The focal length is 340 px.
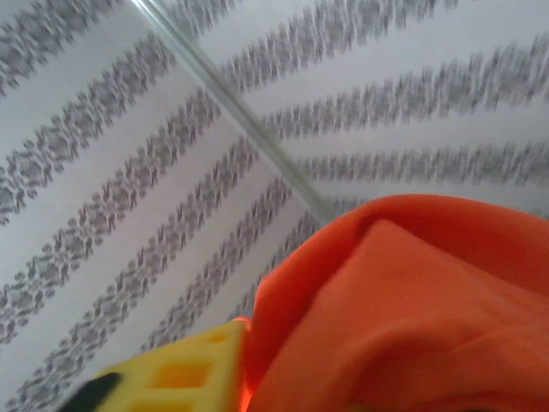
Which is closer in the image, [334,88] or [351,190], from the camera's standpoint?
[334,88]

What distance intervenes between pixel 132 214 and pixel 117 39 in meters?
0.33

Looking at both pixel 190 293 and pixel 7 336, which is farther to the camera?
pixel 190 293

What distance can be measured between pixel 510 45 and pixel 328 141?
1.173 ft

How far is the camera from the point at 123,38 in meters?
0.62

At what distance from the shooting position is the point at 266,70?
60.9cm

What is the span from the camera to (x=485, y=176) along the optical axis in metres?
0.50

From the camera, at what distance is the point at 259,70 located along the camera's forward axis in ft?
2.04

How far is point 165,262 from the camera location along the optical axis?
71.0cm

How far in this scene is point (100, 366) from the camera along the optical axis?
0.66 meters

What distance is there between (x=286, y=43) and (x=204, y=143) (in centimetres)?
29.2

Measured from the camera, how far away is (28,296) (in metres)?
0.58

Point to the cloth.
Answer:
(412, 309)

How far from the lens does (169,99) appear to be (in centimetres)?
68.0

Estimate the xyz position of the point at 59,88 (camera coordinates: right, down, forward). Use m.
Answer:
(-0.372, -0.209, 0.577)

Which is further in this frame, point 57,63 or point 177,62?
point 177,62

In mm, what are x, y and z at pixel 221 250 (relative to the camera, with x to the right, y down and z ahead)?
(-122, 93, 779)

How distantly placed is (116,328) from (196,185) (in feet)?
1.08
